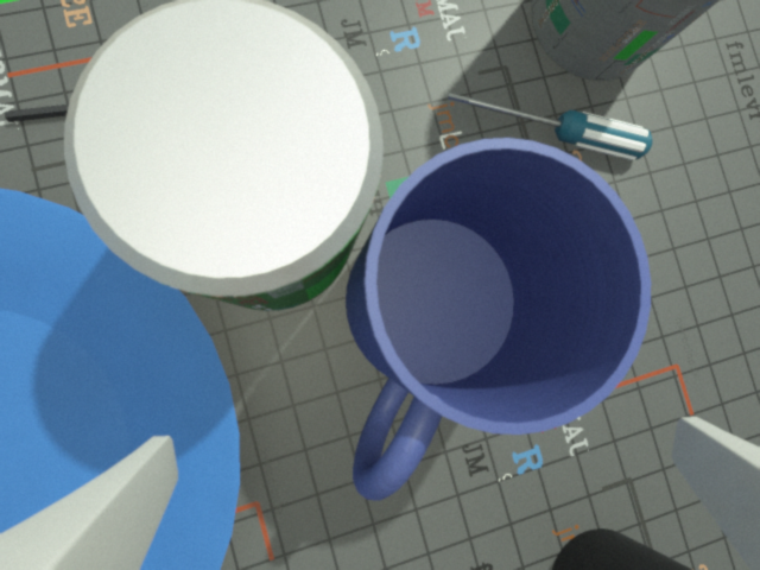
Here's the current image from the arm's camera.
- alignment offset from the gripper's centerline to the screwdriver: right by 3.5 inches and up by 2.6 inches
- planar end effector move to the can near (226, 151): left by 1.8 inches and up by 2.4 inches
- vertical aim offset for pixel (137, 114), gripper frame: up by 2.7 inches
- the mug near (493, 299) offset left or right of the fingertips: right by 1.8 inches
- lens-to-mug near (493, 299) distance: 9.0 inches
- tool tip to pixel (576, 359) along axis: 2.0 inches
